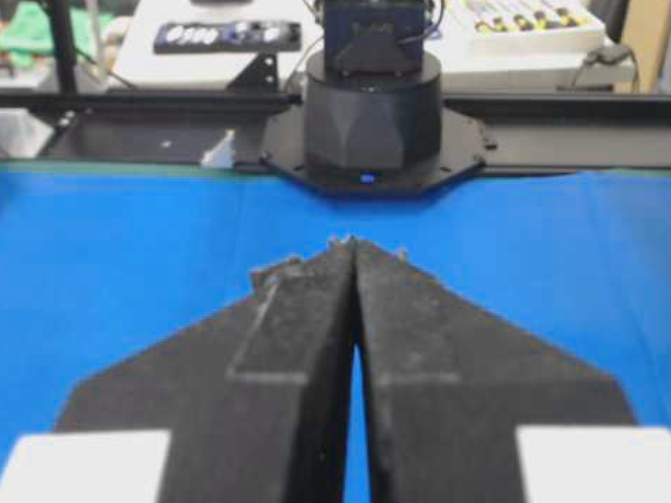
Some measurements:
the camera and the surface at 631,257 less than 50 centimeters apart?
no
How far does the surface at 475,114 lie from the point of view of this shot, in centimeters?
95.4
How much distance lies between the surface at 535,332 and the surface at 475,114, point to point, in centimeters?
37.7
